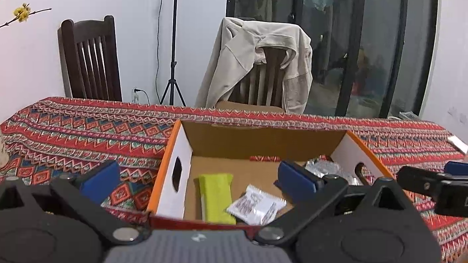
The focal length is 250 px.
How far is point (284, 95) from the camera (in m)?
1.283
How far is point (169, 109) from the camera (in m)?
0.646
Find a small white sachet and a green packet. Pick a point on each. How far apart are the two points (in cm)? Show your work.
Small white sachet: at (257, 205), depth ≈ 30.8 cm
Green packet: at (217, 197), depth ≈ 31.6 cm
Difference in the image plane ≈ 5.5 cm
Depth difference = 31.6 - 30.8 = 0.8 cm
Straight-line distance = √(difference in the image plane² + depth difference²) = √(5.5² + 0.8²) = 5.6 cm
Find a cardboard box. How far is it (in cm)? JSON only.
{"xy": [175, 168], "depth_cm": 33.5}
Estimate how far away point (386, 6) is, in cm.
174.4
